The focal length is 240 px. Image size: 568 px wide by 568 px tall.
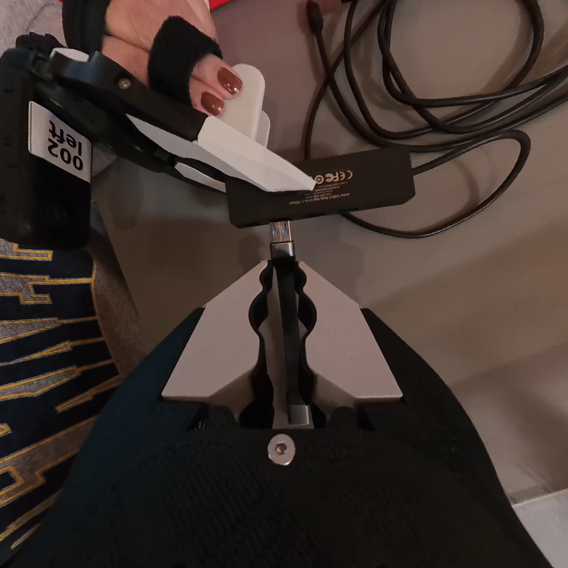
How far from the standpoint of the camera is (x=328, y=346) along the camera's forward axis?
7.9 cm

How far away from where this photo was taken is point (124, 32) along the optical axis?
4.74 inches

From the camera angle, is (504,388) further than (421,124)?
No

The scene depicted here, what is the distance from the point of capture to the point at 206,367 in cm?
7.2

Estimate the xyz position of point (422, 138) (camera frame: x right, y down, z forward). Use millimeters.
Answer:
(101, -107, 175)

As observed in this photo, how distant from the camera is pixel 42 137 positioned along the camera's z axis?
0.14 metres

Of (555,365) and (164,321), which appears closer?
(555,365)

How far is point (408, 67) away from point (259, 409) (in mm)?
282

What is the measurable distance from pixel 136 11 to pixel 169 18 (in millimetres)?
20

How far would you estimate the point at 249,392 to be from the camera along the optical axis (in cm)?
7.2

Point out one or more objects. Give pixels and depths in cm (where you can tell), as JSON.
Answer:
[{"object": "short flat black USB cable", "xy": [289, 325]}, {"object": "grey table", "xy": [430, 292], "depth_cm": 16.4}]

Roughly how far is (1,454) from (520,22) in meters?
0.46

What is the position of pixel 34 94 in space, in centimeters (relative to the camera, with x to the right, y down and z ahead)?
(-14.2, -10.8, 13.6)

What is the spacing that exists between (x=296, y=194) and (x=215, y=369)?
0.11 meters

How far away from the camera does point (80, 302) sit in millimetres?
221

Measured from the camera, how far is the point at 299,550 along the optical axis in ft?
0.12

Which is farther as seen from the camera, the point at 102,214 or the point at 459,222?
the point at 102,214

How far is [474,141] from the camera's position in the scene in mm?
157
